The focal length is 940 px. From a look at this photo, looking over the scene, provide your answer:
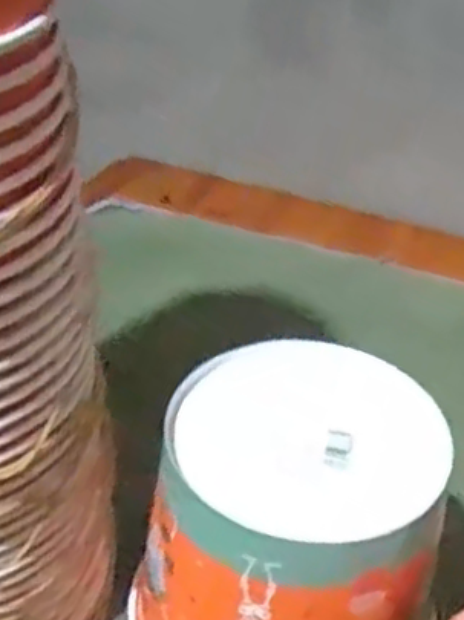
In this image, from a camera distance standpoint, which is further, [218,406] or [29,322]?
[218,406]

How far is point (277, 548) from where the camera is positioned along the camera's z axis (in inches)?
15.18

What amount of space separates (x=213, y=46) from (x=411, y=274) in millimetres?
269

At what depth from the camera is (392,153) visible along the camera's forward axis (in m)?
0.89

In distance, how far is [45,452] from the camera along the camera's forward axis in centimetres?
40.6

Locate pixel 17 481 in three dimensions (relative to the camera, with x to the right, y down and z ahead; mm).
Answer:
(-91, 73, 398)

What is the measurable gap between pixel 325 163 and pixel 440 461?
53.0cm

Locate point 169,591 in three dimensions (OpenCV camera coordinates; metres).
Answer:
(-0.029, 0.130, 0.427)

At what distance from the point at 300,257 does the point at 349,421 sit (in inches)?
16.01

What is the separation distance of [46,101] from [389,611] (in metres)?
0.27

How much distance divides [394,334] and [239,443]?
435mm

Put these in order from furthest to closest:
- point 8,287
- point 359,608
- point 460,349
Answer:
1. point 460,349
2. point 359,608
3. point 8,287

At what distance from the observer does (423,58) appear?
2.803ft

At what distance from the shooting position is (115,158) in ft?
2.82

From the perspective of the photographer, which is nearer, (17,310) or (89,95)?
(17,310)

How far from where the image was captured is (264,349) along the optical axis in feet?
1.56

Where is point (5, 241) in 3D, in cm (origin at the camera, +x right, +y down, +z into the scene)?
(-8.3, -2.5, 34.9)

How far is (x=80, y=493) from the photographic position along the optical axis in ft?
1.47

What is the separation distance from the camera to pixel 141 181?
87.1 centimetres

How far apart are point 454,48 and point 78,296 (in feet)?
1.82

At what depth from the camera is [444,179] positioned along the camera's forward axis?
0.88 metres

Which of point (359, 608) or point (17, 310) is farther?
point (359, 608)

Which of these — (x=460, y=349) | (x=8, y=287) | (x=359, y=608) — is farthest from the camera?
(x=460, y=349)
